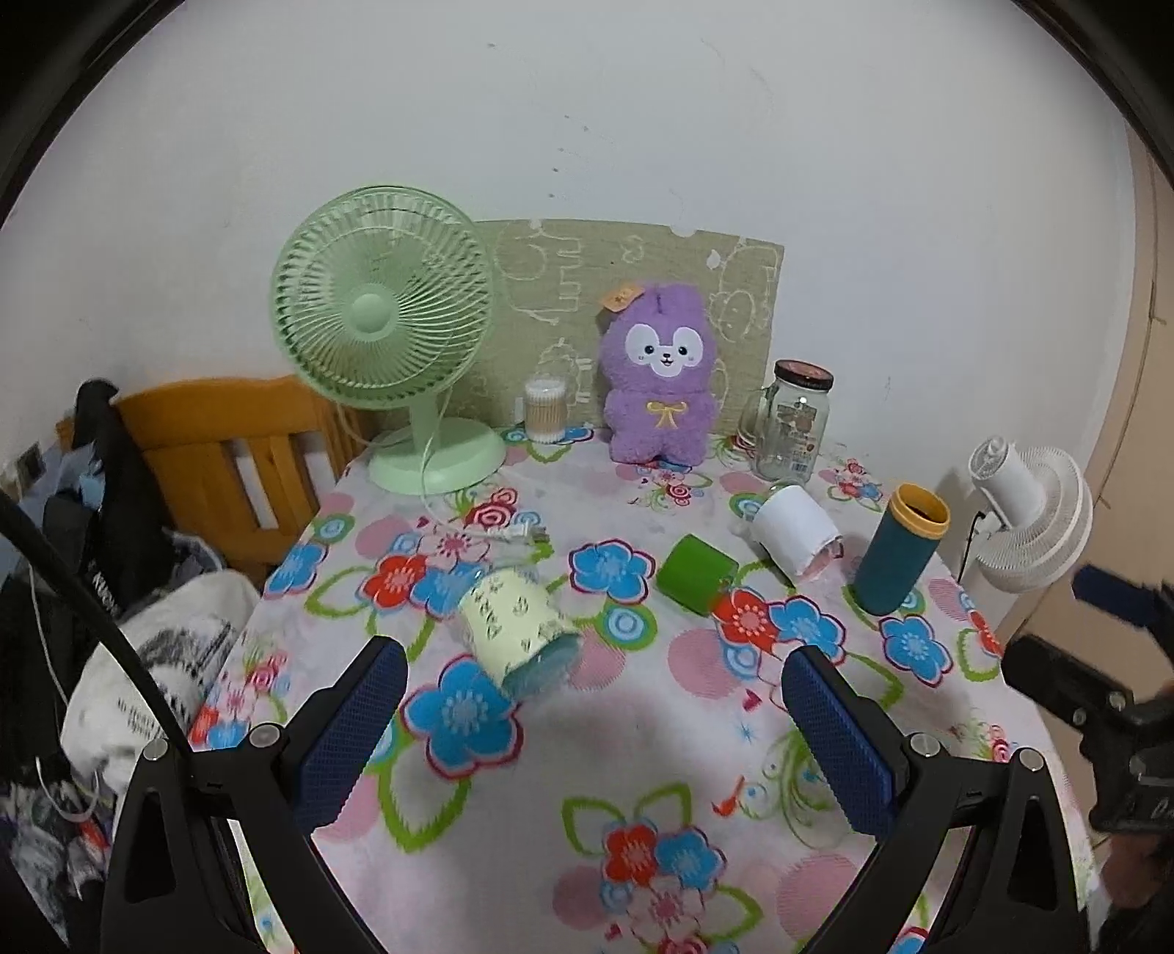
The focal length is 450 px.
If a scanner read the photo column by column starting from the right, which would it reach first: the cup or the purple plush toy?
The cup.
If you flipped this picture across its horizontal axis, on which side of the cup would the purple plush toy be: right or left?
Left.
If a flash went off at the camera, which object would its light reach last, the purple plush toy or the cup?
The purple plush toy.
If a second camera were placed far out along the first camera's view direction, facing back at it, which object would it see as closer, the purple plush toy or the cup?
The purple plush toy.
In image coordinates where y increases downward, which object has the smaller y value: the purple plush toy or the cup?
The purple plush toy.
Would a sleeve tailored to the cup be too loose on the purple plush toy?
No.
